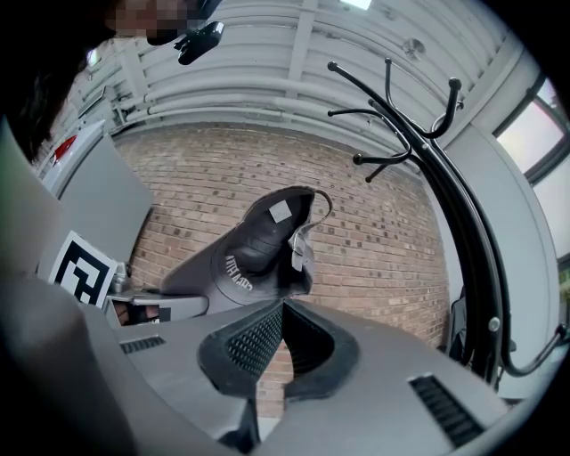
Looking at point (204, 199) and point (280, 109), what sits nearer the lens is point (204, 199).
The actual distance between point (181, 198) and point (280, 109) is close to 113.3 cm.
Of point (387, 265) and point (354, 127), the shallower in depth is point (387, 265).
